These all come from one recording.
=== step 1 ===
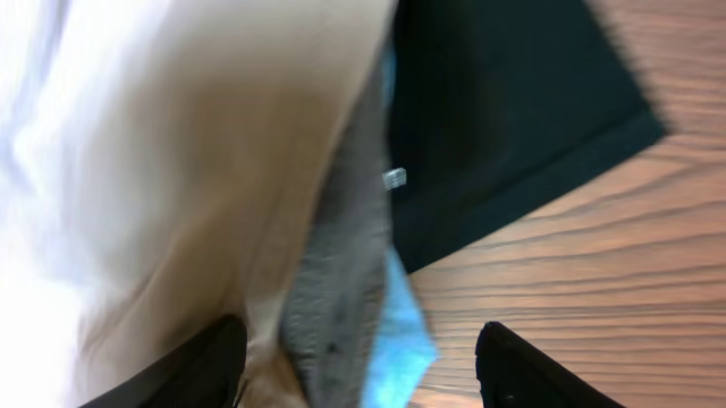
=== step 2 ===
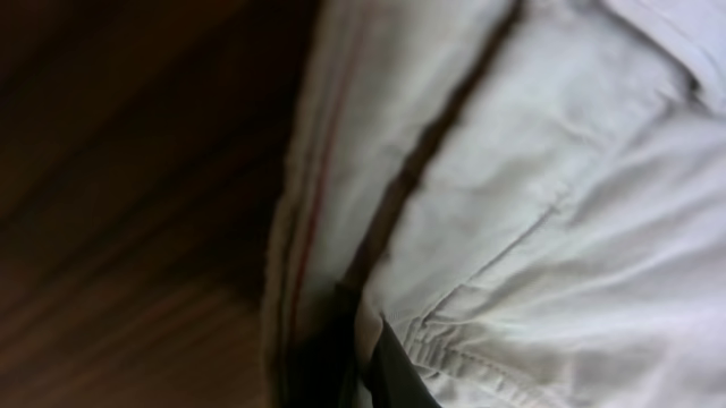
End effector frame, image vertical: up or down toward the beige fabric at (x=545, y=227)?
up
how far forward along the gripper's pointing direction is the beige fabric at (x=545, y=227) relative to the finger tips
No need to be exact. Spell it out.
one inch
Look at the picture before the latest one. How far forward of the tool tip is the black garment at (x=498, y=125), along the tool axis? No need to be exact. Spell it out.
three inches
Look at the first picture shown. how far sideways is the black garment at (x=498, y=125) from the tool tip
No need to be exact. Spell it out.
right: two inches
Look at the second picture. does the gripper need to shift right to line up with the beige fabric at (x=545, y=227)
yes
